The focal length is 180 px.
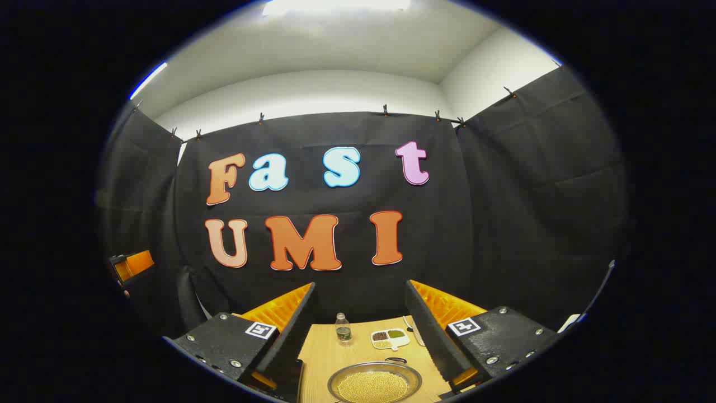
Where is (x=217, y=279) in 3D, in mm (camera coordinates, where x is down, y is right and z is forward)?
(482, -813, 703)

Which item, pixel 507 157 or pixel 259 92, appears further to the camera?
pixel 259 92

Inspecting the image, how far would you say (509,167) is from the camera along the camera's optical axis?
66.9 centimetres

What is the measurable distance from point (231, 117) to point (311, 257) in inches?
64.08

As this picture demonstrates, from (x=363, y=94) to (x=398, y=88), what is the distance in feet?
1.420

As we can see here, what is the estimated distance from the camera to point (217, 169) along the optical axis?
2.561 feet

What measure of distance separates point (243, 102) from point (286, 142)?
116.7 centimetres

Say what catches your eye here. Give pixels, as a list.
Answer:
- pot (374, 384)

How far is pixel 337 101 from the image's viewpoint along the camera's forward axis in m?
1.408

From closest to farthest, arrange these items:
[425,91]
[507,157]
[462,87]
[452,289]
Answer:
[507,157] → [452,289] → [462,87] → [425,91]

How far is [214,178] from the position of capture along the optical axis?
772 mm

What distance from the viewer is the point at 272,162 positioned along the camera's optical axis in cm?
83.5

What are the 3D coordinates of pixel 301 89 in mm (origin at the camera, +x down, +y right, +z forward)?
(-1338, -579, 1383)

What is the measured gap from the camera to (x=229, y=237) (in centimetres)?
75.2

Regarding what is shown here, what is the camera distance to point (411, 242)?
83.7 centimetres

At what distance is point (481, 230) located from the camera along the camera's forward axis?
82.4 centimetres

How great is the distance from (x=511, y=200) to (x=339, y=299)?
1023mm

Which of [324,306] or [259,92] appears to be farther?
[259,92]
